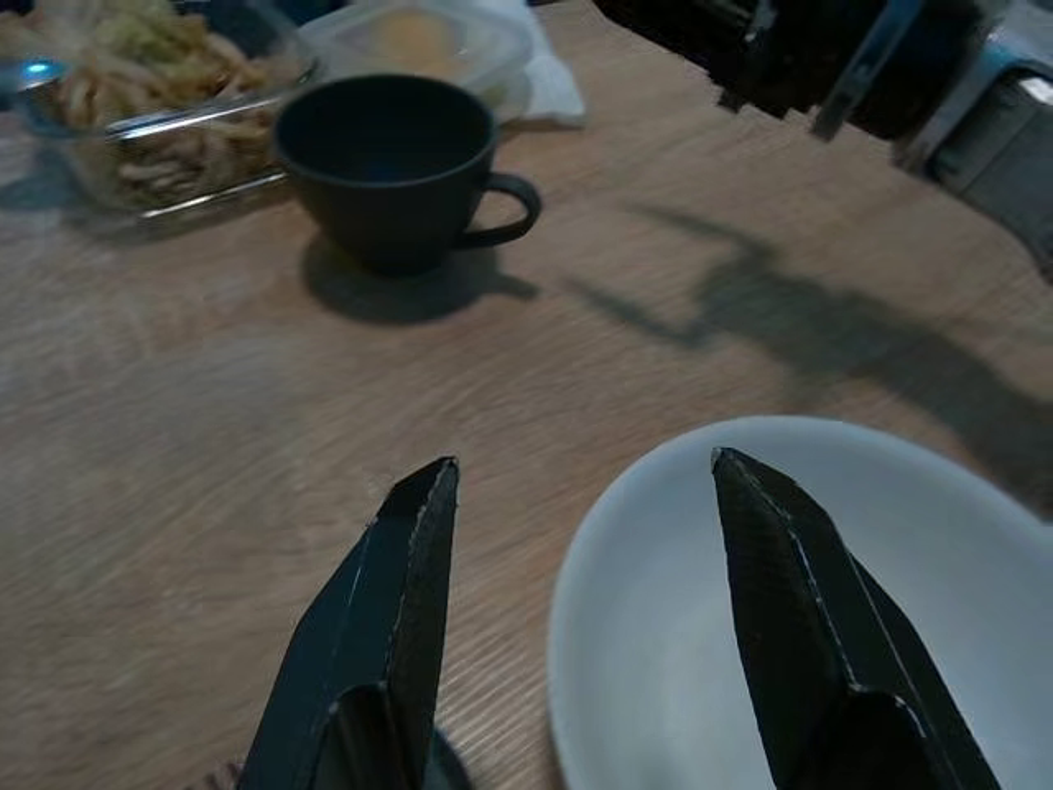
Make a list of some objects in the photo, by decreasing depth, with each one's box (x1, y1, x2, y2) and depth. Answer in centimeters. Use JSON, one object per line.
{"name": "white paper napkin", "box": [457, 0, 586, 127], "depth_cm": 43.7}
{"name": "clear plastic container", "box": [301, 0, 531, 118], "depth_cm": 41.0}
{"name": "noodles", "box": [0, 0, 283, 207], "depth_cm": 33.9}
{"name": "glass food container", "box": [16, 0, 318, 217], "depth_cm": 33.3}

